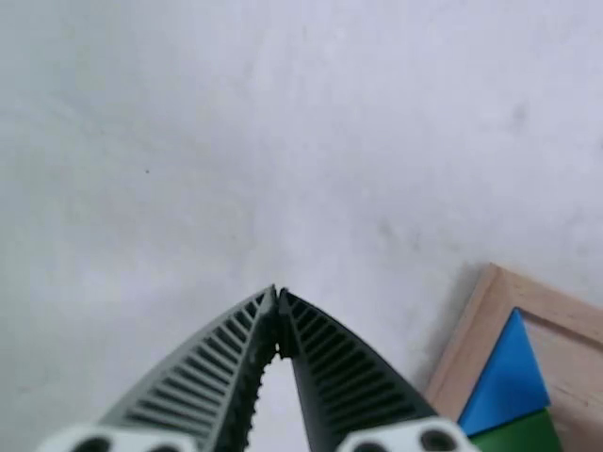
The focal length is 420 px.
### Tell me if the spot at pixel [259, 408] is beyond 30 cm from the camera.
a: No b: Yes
a

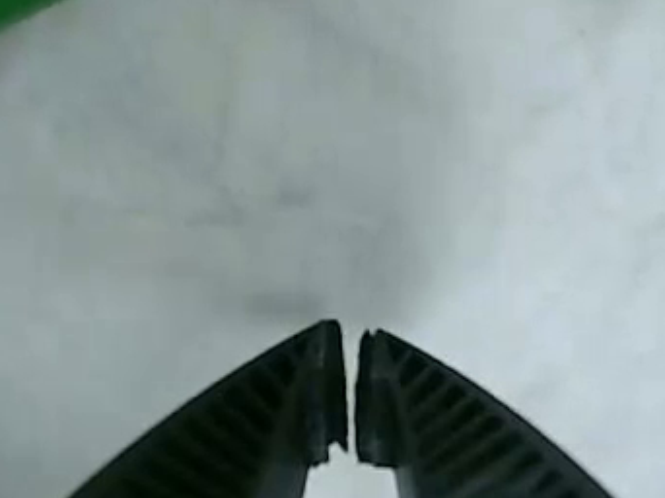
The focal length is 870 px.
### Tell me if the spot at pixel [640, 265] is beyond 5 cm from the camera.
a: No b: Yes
b

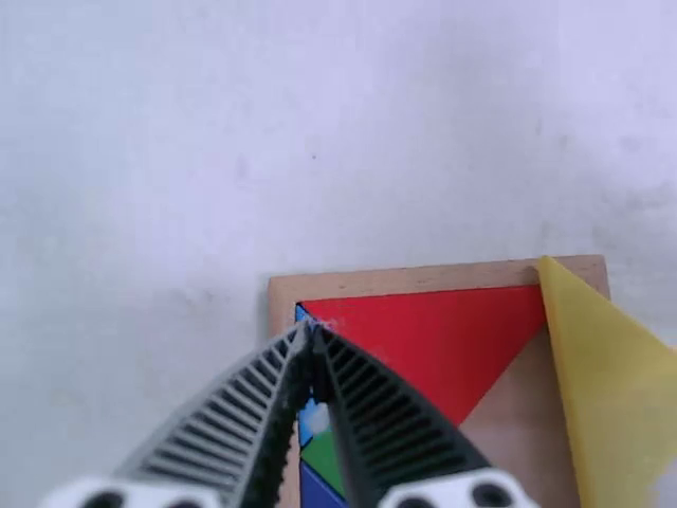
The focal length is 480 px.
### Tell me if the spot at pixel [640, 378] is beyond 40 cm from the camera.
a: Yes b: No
b

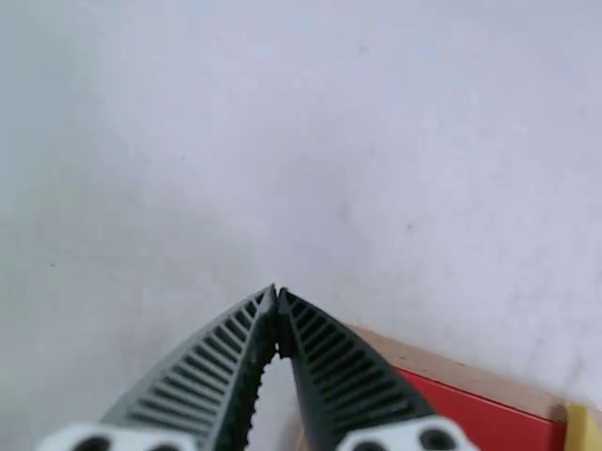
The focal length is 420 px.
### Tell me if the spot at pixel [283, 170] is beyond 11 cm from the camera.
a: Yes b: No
a

